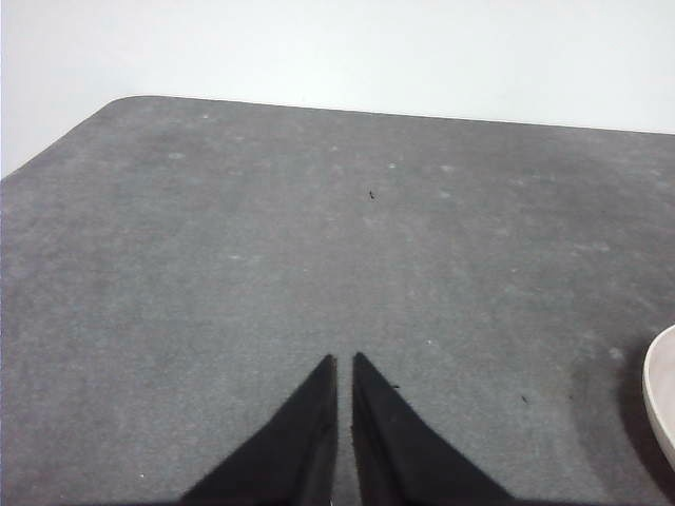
distance from camera to pixel 97,296 (cm): 32
pixel 651,320 range from camera (cm): 35
front-most of pixel 232,271, pixel 327,180: pixel 232,271
pixel 443,405 observed depth (cm): 27
Euclidean distance pixel 232,271 to pixel 19,342 (cm): 14
